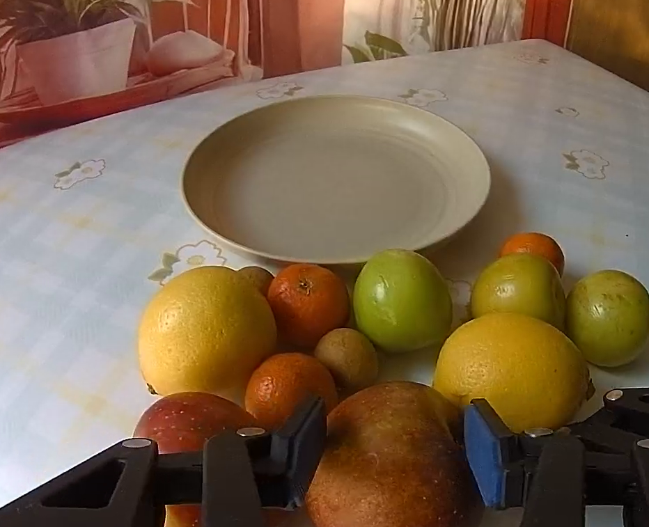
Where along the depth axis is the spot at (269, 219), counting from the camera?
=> 12.1 inches.
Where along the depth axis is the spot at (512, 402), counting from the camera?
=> 6.9 inches.
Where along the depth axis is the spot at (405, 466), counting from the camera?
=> 5.2 inches.
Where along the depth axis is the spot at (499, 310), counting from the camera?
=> 8.6 inches.
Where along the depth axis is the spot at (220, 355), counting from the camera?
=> 7.7 inches.
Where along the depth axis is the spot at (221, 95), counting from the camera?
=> 18.1 inches.
